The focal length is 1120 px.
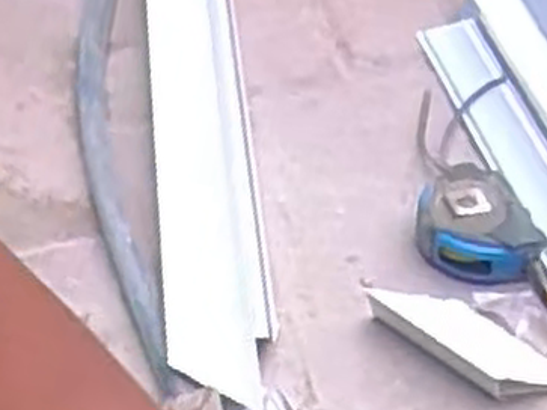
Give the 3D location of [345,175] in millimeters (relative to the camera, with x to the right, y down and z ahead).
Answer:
(58, -23, 899)

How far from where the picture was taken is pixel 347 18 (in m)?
1.030

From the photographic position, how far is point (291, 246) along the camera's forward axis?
864 millimetres

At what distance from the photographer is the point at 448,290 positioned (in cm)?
80.9

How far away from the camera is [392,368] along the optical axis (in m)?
0.778

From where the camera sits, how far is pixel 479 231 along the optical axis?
2.651 ft

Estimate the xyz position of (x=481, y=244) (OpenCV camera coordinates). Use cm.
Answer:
(15.1, 2.9, 80.6)

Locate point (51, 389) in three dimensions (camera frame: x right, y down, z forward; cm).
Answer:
(-6.9, 5.8, 35.9)

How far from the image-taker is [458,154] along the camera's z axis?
0.893 metres

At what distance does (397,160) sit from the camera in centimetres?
90.4

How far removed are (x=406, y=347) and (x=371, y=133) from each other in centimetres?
21.7

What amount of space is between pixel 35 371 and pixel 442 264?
0.508 m

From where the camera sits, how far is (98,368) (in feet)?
1.234

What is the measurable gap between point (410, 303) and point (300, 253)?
0.345 feet

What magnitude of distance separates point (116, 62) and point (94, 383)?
2.166 feet

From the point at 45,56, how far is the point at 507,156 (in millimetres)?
408

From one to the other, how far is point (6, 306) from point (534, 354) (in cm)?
49.0

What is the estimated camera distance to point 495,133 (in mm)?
911
